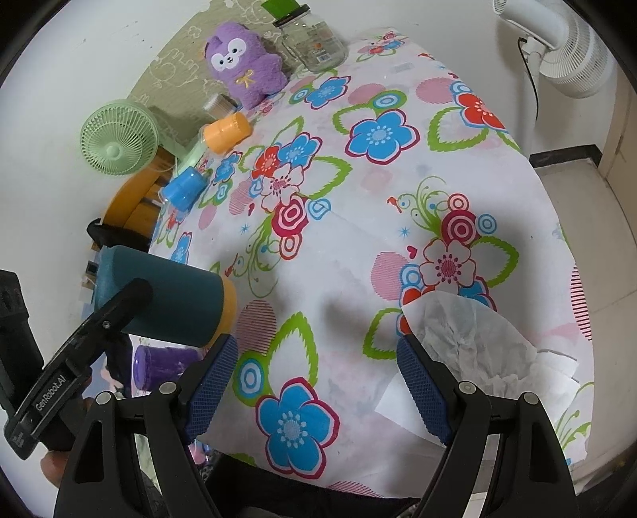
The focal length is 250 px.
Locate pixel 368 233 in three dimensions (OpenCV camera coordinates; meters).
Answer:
(0.043, -0.032, 0.198)

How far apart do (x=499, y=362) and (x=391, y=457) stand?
96 mm

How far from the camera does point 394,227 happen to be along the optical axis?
186 mm

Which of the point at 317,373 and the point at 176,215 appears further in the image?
the point at 176,215

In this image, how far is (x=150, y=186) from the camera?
71.3 centimetres

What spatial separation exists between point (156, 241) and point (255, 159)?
14.06 inches

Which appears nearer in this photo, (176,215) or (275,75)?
(275,75)

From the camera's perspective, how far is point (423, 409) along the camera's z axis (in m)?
0.080

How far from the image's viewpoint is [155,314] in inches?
5.42

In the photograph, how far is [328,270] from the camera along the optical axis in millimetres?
208

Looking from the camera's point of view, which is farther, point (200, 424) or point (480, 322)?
point (480, 322)

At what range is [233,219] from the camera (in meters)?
0.318

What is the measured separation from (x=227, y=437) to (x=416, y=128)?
1.250ft

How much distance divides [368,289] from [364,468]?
14.0 cm

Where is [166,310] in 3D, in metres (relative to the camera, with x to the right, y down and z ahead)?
(-0.102, 0.026, 0.143)

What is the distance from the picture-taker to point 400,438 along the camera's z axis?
13.2 cm

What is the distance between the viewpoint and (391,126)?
0.220m
